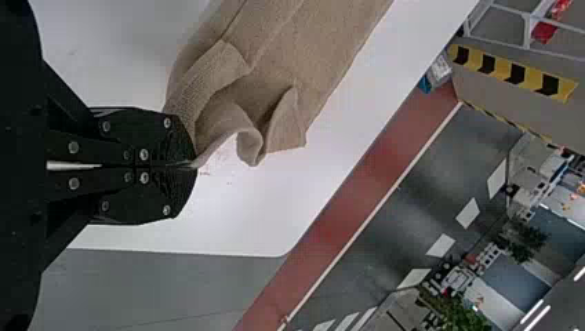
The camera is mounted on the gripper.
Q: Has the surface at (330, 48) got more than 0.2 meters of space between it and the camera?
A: Yes.
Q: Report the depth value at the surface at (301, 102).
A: Its depth is about 0.43 meters.
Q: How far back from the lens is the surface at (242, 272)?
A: It's 2.16 meters away.
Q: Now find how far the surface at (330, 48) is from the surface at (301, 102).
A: Best guess: 0.08 meters.
